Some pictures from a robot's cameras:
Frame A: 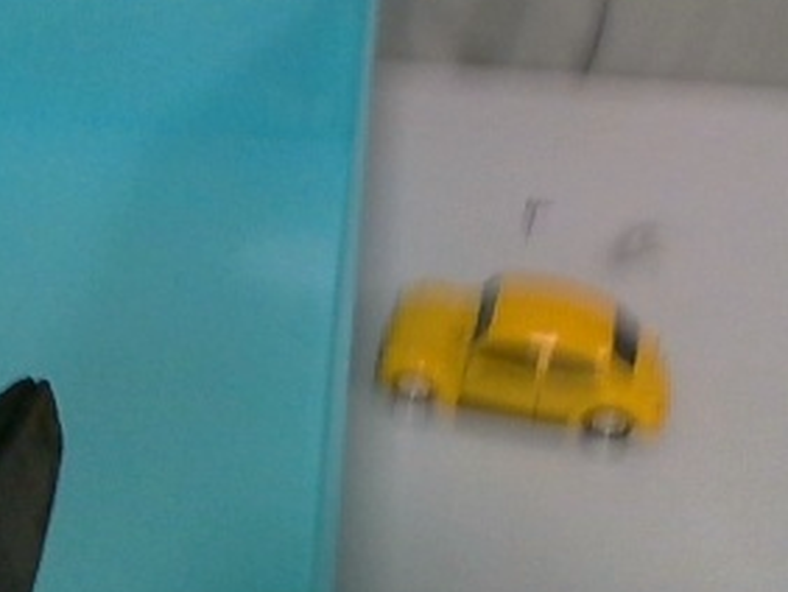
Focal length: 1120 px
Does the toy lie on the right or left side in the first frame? right
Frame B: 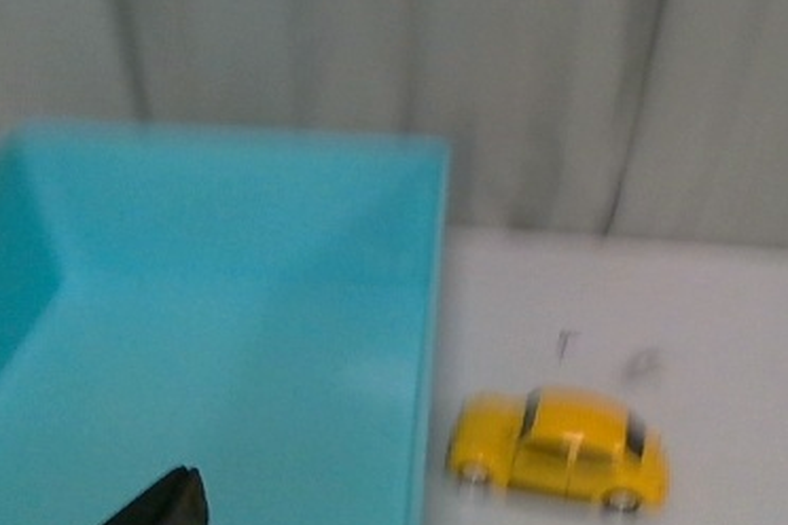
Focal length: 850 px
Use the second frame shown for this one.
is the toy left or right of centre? right
